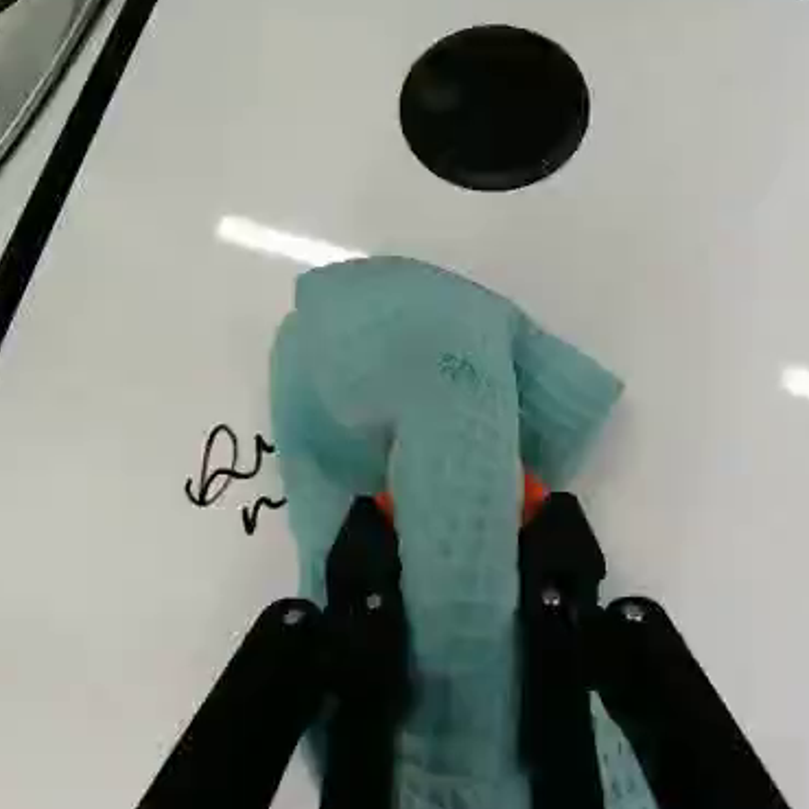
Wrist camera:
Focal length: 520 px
the round black disc width ... 89 millimeters
